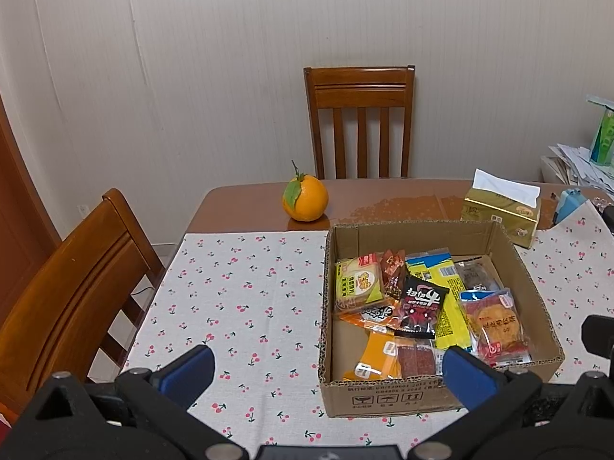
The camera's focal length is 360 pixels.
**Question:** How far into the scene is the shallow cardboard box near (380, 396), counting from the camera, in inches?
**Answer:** Maybe 12.5 in.

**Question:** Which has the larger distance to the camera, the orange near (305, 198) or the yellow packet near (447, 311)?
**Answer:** The orange is the more distant one.

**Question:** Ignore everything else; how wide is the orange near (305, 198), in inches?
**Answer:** I'd estimate 3.0 in.

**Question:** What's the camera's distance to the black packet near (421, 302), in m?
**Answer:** Looks like 0.406 m.

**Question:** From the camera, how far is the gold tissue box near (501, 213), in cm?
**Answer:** The camera is 52.6 cm from the gold tissue box near (501, 213).

